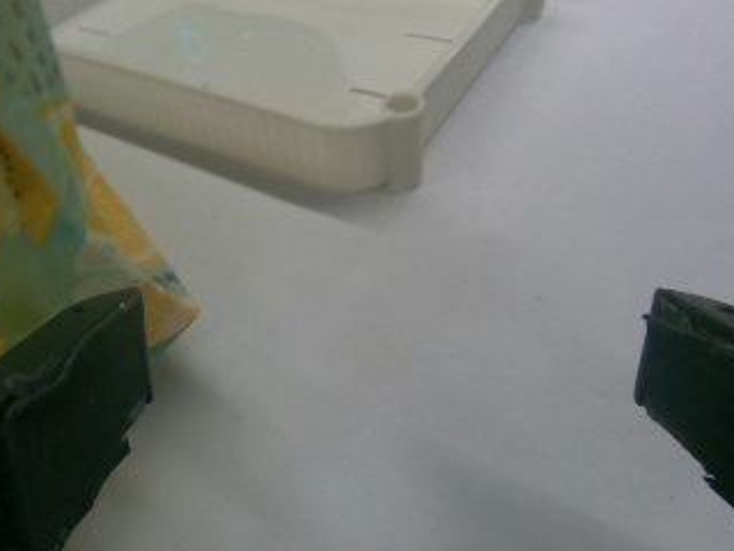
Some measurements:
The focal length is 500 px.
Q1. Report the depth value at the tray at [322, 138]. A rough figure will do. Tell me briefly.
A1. The camera is 8 in from the tray at [322, 138].

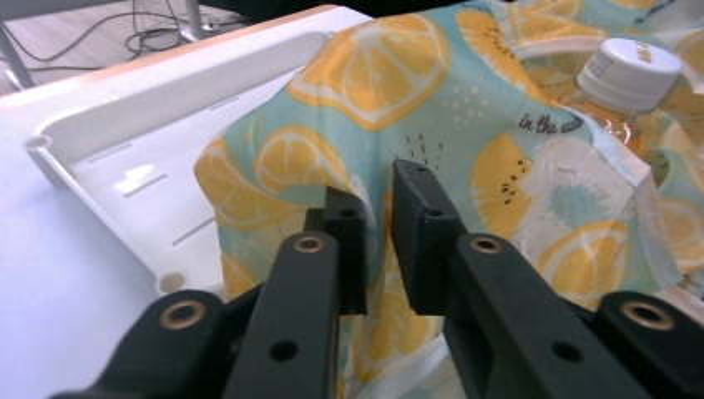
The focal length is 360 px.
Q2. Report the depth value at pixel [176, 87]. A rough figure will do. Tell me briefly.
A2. The camera is 13 in from pixel [176, 87].

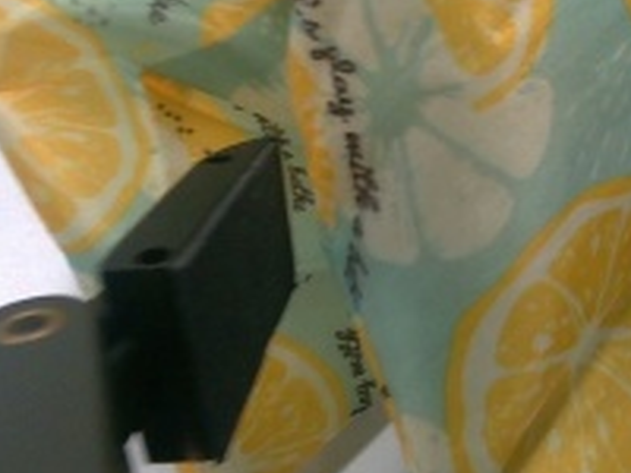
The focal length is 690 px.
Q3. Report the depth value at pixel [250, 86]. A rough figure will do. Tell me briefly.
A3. The camera is 6 in from pixel [250, 86].

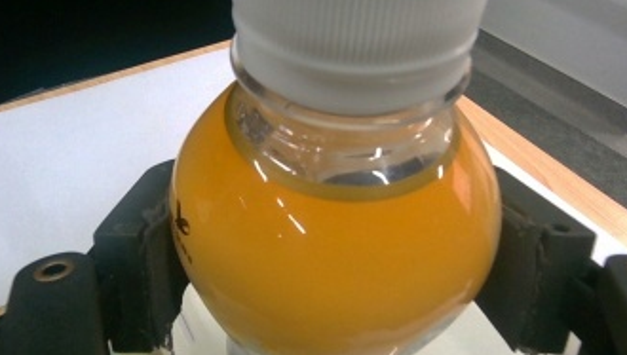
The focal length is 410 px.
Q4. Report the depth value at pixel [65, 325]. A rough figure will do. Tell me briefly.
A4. The camera is 2 in from pixel [65, 325].

